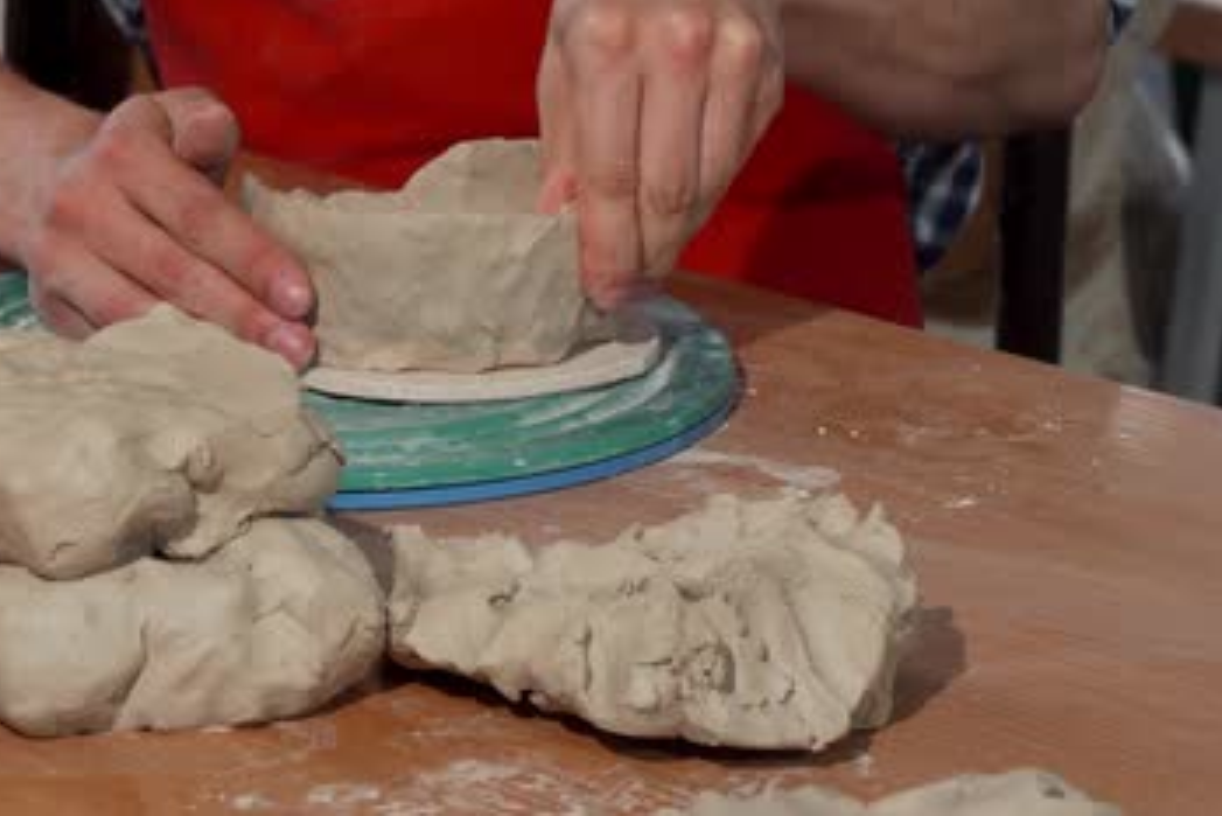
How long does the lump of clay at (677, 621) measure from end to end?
0.17 m
